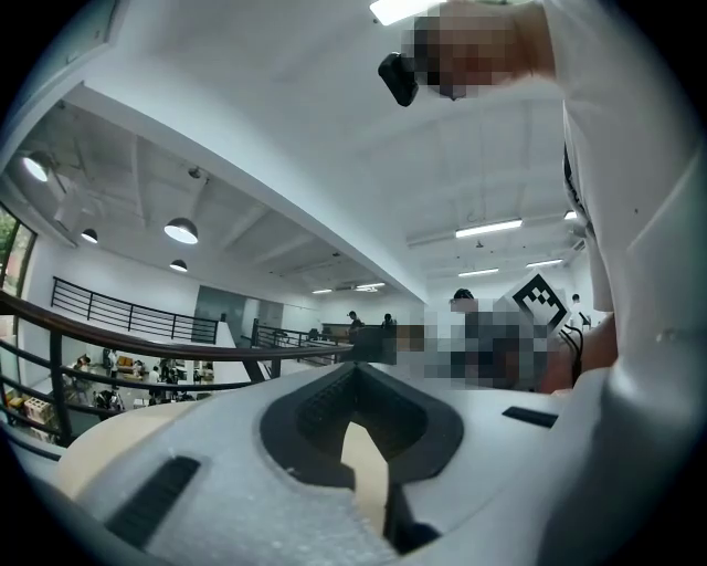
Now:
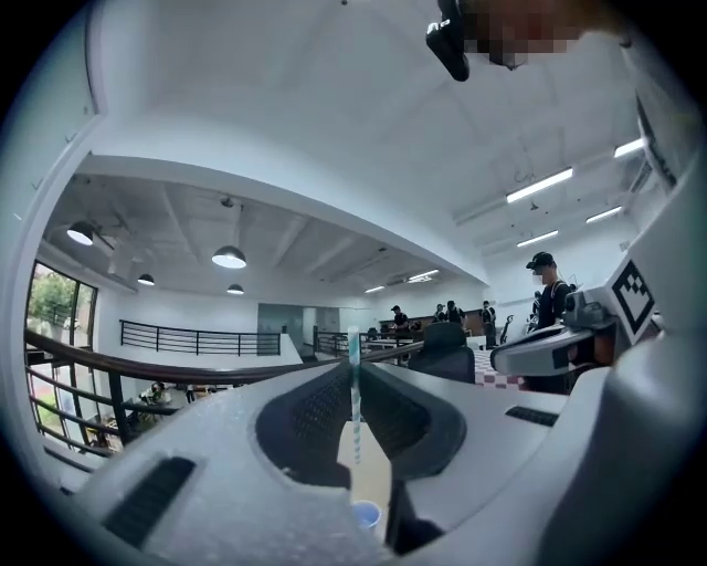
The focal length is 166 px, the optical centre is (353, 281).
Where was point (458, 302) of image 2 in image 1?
[396, 316]
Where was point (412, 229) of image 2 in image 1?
[366, 242]
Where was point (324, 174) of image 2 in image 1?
[296, 173]
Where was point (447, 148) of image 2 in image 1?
[416, 178]
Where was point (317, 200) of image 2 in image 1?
[284, 197]
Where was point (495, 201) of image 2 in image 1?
[445, 234]
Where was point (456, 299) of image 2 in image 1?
[394, 312]
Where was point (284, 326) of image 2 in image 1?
[223, 314]
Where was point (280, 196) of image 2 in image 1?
[249, 184]
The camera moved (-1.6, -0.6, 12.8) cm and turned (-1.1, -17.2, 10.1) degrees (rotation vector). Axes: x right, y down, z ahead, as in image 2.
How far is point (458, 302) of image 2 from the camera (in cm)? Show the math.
Same point in image 1: (396, 316)
Lens distortion: too large to triangulate
Depth ≈ 559.9 cm
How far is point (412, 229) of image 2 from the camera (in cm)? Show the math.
Same point in image 1: (366, 242)
Lens distortion: small
Corrected for the turn = (366, 242) rotated by (1.1, 17.2, -10.1) degrees = (411, 230)
Disparity in x = 411 − 412 = -1 px, too small to triangulate
Depth ≈ 208.4 cm
